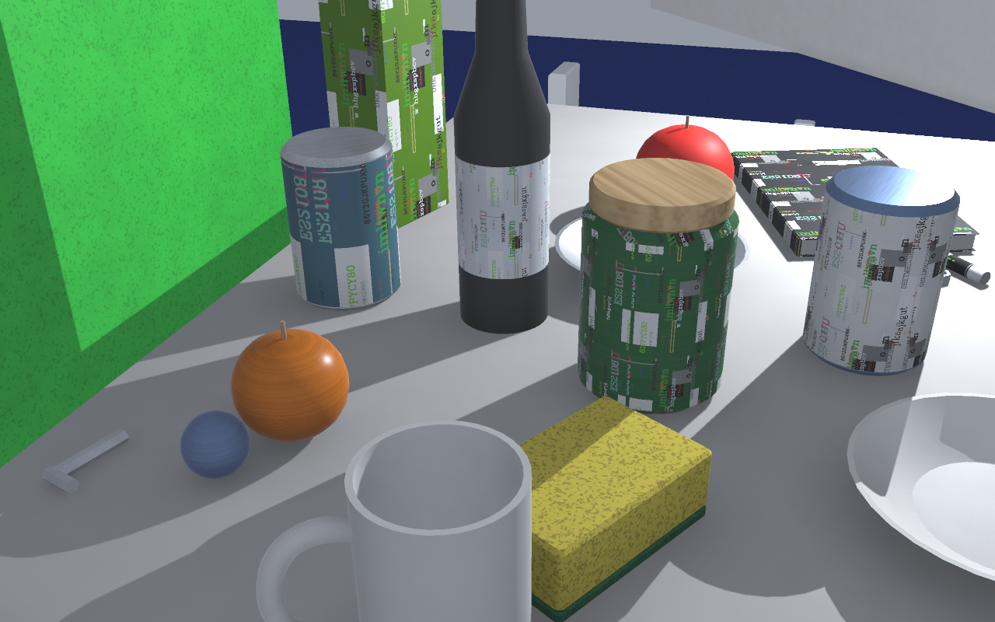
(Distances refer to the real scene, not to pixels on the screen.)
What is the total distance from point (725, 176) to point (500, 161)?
13.4 cm

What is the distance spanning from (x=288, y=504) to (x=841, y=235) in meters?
0.342

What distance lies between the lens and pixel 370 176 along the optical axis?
0.639 metres

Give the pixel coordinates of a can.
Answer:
(879, 268)

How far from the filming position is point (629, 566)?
0.447 meters

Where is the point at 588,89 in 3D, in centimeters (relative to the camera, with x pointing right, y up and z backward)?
(39.2, 94.8, -422.9)

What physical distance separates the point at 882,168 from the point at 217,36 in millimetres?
757

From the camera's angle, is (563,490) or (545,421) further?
(545,421)

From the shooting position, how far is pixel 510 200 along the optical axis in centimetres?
60.4

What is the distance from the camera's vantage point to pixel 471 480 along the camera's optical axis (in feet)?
1.325

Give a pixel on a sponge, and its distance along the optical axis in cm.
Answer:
[606,500], 43.4 cm

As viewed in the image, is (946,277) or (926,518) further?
(946,277)

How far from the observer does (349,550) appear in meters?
0.466

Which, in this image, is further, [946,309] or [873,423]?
[946,309]

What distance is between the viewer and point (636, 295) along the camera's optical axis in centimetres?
52.4

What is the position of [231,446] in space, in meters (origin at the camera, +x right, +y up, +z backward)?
(-0.135, -0.069, -0.499)

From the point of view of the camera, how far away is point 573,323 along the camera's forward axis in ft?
2.161

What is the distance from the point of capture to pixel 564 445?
0.470 m

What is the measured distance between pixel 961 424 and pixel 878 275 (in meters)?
0.094
